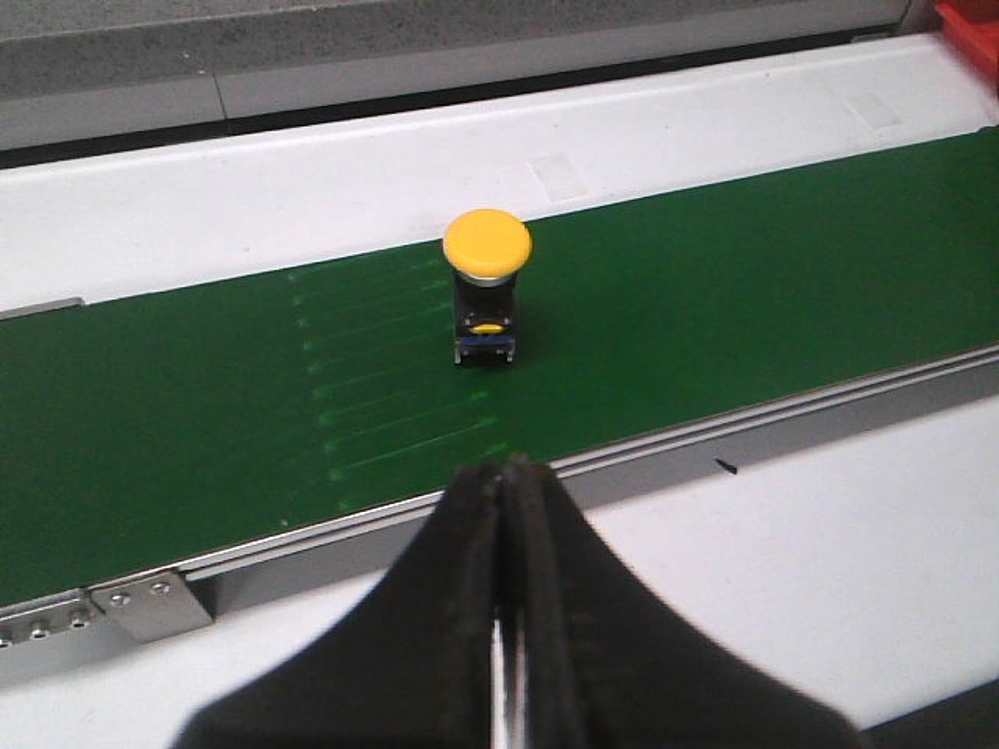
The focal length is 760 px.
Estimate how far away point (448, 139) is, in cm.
58.3
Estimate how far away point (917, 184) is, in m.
0.473
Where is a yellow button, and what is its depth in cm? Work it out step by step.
Location: (487, 242)
Edges: (444, 244), (531, 244)
Span in pixels = 531 - 444 = 87 px
True span ≈ 3.6 cm
Distance = focal length × true span / span in pixels = 760 × 3.6 / 87 = 31.4 cm
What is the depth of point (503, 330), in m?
0.351
